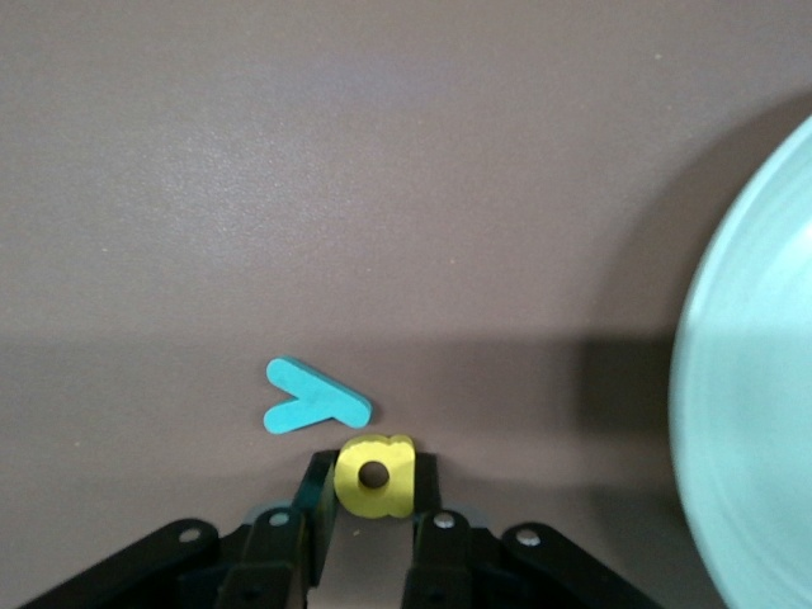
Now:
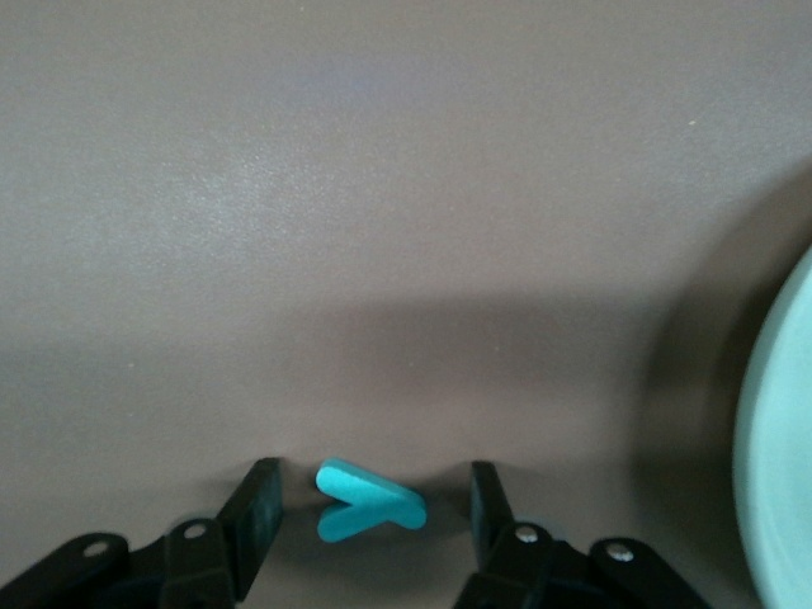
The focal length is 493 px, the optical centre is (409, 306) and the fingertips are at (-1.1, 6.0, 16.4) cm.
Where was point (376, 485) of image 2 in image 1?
[324, 382]
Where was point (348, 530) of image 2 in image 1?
[293, 424]
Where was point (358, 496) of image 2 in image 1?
[305, 390]
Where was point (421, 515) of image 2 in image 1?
[364, 416]
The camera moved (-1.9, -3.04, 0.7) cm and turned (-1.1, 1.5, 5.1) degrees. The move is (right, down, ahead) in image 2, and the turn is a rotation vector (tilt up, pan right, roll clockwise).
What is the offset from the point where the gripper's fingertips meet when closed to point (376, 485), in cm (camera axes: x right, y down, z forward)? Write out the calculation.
Same point in image 1: (324, 382)
Lens distortion: small
Without the rotation = (324, 382) rotated by (1.1, -1.5, -5.1) degrees = (318, 381)
Disparity in y = 381 - 485 = -104 px
Pixels from centre = 381 - 306 = 75 px
Depth = (focal length * move down - pixels from centre * move ahead) / disparity = (493 * (-3.04) - 75 * 0.7) / (-104) = (-1498.72 - 52.5) / (-104) = -1551.22 / (-104) = 14.9 cm
Right of the camera = (x - centre x) * depth / focal length = (376 - 409) * 14.9 / 493 = -1.0 cm
Down from the camera = (y - centre y) * depth / focal length = (485 - 306) * 14.9 / 493 = 5.4 cm
From the fingertips = (right, down, depth) - fingertips = (-1.0, 5.4, 14.9) - (-1.1, 6.0, 16.4) = (0.1, -0.6, -1.5) cm
Between the fingers? yes
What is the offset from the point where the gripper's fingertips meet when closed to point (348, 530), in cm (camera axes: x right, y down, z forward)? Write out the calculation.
Same point in image 1: (293, 424)
Lens distortion: small
Without the rotation = (293, 424) rotated by (1.1, -1.5, -5.1) degrees = (290, 425)
Disparity in y = 425 - 530 = -105 px
Pixels from centre = 425 - 306 = 119 px
Depth = (focal length * move down - pixels from centre * move ahead) / disparity = (493 * (-3.04) - 119 * 0.7) / (-105) = (-1498.72 - 83.3) / (-105) = -1582.02 / (-105) = 15.1 cm
Right of the camera = (x - centre x) * depth / focal length = (348 - 409) * 15.1 / 493 = -1.9 cm
Down from the camera = (y - centre y) * depth / focal length = (530 - 306) * 15.1 / 493 = 6.9 cm
From the fingertips = (right, down, depth) - fingertips = (-1.9, 6.9, 15.1) - (-1.1, 6.0, 16.4) = (-0.8, 0.9, -1.3) cm
Between the fingers? yes
